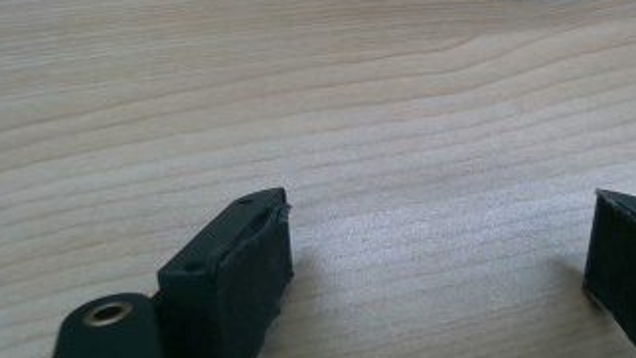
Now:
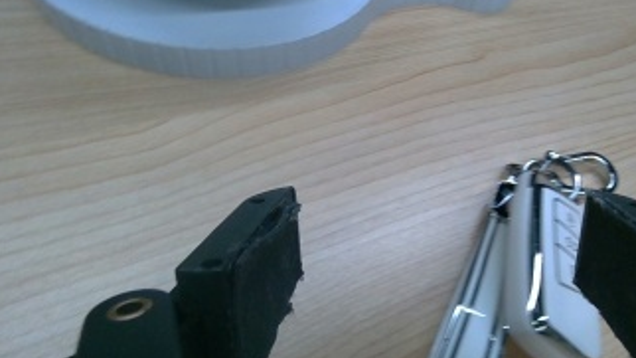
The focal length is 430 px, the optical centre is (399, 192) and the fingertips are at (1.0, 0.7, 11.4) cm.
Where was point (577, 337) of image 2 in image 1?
out of view
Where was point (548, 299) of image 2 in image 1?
out of view
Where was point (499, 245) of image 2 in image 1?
out of view
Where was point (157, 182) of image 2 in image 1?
[466, 108]
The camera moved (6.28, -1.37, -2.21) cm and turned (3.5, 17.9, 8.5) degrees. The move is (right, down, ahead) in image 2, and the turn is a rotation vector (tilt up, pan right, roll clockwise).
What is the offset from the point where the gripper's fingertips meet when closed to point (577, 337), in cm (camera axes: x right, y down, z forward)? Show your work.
In image 1: out of view, so can't triangulate
Estimated depth: about 12.2 cm
Right of the camera = (x - centre x) * depth / focal length = (577 - 399) * 12.2 / 430 = 5.1 cm
Down from the camera = (y - centre y) * depth / focal length = (337 - 192) * 12.2 / 430 = 4.1 cm
Offset = (right, down, depth) - fingertips = (5.1, 4.1, 12.2) - (1.0, 0.7, 11.4) = (4.1, 3.4, 0.8) cm
Would closing now pinch that exact spot? no
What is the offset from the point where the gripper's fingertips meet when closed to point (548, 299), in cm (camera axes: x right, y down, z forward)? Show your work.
In image 1: out of view, so can't triangulate
Estimated depth: about 12.2 cm
Right of the camera = (x - centre x) * depth / focal length = (548 - 399) * 12.2 / 430 = 4.2 cm
Down from the camera = (y - centre y) * depth / focal length = (299 - 192) * 12.2 / 430 = 3.0 cm
Offset = (right, down, depth) - fingertips = (4.2, 3.0, 12.2) - (1.0, 0.7, 11.4) = (3.2, 2.3, 0.8) cm
Would closing now pinch that exact spot? no
